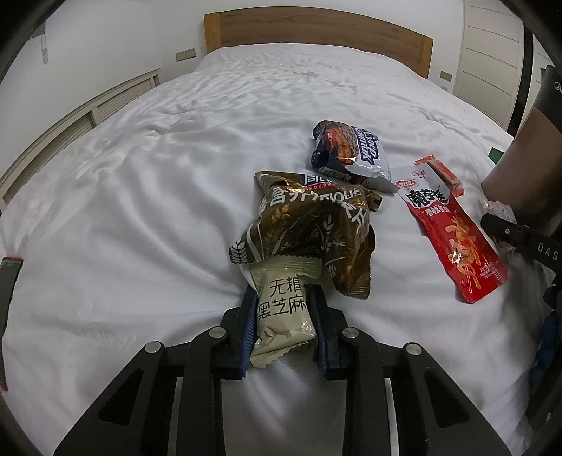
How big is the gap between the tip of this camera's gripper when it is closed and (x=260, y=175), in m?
0.077

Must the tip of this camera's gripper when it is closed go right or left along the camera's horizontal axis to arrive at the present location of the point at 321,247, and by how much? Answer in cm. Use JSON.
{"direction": "right", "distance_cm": 1.9}

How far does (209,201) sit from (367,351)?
119mm

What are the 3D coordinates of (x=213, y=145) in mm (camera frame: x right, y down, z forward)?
(-64, -84, 180)

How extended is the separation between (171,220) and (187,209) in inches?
0.49

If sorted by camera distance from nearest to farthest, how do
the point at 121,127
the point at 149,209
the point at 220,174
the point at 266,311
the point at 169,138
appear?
the point at 266,311
the point at 149,209
the point at 220,174
the point at 169,138
the point at 121,127

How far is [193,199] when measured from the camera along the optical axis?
0.432 feet

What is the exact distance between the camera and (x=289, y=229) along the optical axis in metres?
0.096

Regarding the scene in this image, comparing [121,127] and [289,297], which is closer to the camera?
[289,297]

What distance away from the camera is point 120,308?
0.274 feet

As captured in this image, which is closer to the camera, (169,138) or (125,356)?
(125,356)

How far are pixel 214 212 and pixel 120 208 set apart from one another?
0.257 feet

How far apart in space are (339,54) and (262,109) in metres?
1.210

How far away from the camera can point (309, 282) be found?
0.336 feet

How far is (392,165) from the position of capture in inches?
7.31

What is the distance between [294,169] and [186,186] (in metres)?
0.082

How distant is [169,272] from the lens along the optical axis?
0.099 m

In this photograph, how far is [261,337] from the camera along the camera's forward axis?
83mm

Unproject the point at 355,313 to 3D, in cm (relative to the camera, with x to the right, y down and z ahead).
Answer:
(3.6, 3.8, 9.7)

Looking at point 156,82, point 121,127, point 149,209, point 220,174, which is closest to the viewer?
point 149,209

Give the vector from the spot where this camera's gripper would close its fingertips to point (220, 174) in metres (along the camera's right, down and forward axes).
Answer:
(-0.045, -0.080, 0.019)

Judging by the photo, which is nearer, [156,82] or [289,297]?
[289,297]

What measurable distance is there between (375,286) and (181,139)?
0.224m

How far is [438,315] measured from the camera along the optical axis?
9.2 centimetres

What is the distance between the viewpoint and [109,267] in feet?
0.317

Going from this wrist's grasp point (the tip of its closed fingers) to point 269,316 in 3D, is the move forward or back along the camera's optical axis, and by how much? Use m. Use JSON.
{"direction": "back", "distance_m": 0.044}

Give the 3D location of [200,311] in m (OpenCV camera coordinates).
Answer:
(-0.038, 0.034, 0.090)
